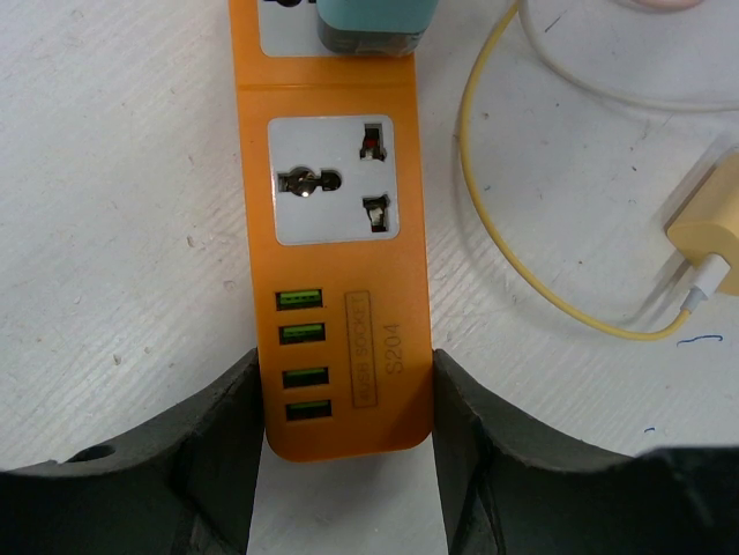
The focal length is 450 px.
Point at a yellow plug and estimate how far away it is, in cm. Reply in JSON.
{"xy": [704, 230], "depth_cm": 17.1}
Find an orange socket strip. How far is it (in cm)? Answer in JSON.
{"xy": [348, 392], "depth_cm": 12.8}
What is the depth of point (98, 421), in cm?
14.2
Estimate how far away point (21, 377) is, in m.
0.138
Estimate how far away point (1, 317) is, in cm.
13.6
